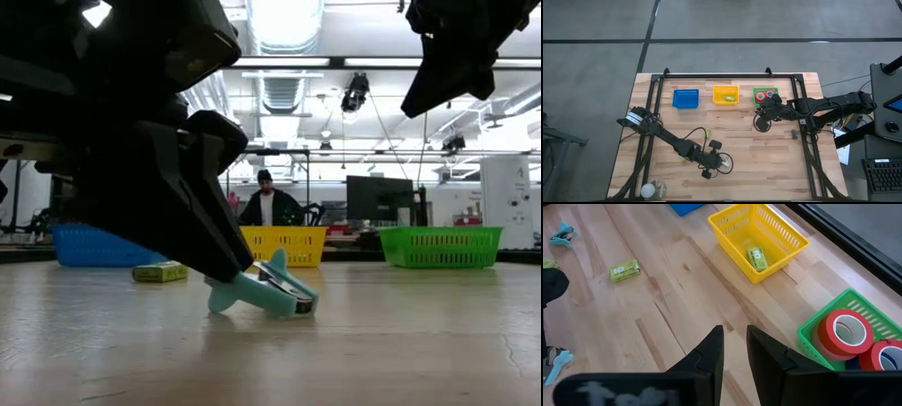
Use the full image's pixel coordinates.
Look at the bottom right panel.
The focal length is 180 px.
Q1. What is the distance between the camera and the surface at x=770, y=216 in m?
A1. 0.343 m

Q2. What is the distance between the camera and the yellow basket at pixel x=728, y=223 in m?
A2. 0.361 m

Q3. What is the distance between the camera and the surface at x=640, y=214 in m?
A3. 0.422 m

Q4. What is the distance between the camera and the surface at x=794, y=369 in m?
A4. 0.061 m

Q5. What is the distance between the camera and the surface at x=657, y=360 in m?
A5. 0.282 m

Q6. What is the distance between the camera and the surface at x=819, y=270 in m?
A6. 0.343 m

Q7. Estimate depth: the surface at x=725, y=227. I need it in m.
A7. 0.364 m

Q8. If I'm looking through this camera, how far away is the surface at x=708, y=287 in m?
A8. 0.334 m

